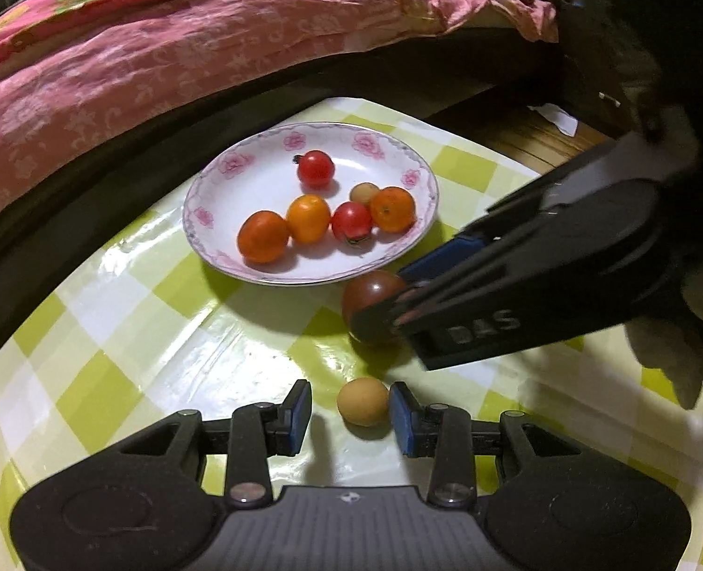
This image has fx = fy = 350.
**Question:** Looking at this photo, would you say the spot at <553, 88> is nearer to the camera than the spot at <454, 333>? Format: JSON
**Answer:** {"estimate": false}

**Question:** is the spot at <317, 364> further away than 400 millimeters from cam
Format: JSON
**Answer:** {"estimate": false}

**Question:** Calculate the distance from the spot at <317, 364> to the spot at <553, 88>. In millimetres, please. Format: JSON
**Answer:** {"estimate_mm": 1466}

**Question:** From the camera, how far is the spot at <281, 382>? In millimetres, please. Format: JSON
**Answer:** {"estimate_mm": 181}

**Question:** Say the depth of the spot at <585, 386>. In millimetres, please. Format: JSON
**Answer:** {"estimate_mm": 174}

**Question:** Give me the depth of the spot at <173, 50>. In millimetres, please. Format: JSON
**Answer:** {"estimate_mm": 218}

